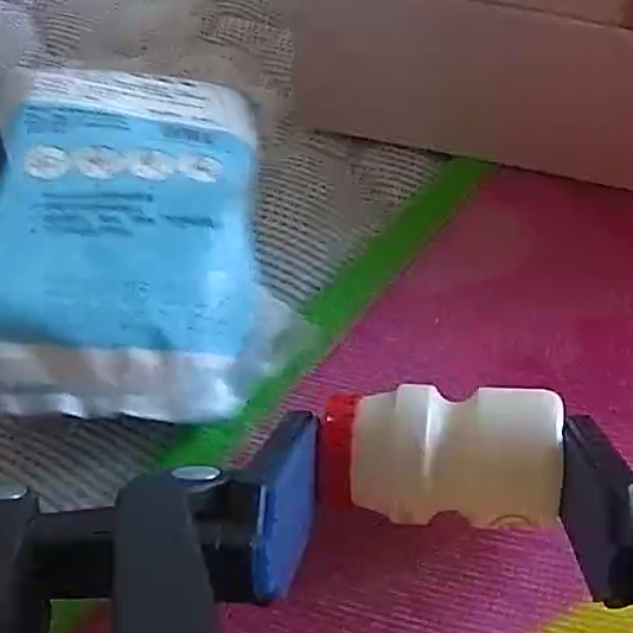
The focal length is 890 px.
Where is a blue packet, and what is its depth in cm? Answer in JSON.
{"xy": [91, 242], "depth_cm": 14.8}
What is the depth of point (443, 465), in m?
0.125
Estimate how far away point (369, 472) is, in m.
0.127
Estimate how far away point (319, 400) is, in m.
0.185
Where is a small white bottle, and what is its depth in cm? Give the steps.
Location: (456, 451)
Opposite edges: (452, 515), (455, 400)
Size in pixels = √((455 - 452)² + (515 - 400)²) = 115 px
Actual size ≈ 1.7 cm
Distance from the camera = focal length · actual size / size in pixels = 890 · 1.7 / 115 = 13.2 cm
